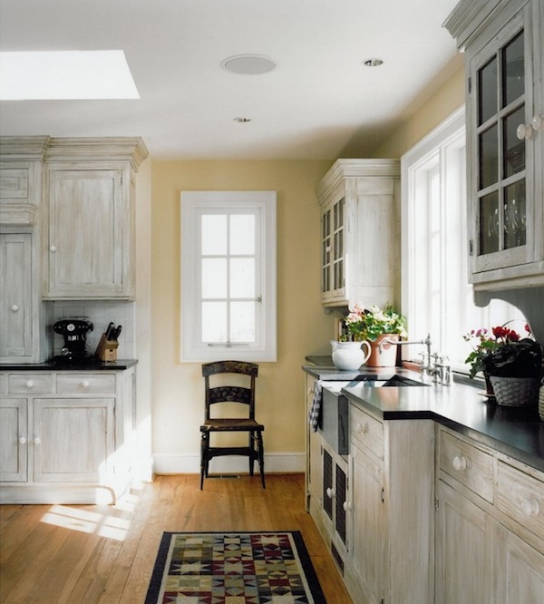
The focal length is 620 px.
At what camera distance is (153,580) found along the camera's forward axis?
298 centimetres

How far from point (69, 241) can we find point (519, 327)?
10.4ft

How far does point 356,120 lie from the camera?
4.13m

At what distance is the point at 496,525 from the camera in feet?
5.54

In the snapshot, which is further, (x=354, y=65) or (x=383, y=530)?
(x=354, y=65)

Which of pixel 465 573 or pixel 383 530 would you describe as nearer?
pixel 465 573

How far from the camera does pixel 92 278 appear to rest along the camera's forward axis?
4.54 meters

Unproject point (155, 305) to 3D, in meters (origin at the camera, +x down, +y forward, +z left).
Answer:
(0.03, 5.08, 0.95)

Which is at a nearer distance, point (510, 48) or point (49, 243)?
point (510, 48)

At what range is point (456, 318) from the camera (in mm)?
3439

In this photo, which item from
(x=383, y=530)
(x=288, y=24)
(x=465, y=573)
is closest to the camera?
(x=465, y=573)

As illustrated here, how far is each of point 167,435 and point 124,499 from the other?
0.78 metres

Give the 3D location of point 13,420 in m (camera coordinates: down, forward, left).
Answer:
(0.81, 4.25, 1.77)

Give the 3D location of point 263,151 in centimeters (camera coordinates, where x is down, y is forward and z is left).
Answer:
(-118, 488, 7)

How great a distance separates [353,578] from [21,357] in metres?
2.88

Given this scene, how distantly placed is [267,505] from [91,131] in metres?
2.87

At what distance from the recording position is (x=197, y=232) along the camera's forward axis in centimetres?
509

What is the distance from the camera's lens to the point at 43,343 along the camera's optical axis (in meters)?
4.57

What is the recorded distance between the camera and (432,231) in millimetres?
3762

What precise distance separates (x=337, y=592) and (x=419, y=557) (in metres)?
0.82

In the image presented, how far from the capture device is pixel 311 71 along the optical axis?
129 inches

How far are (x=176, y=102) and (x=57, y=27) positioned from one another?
1050 mm

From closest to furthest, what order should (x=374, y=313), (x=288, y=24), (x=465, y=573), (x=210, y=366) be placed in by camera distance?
(x=465, y=573), (x=288, y=24), (x=374, y=313), (x=210, y=366)
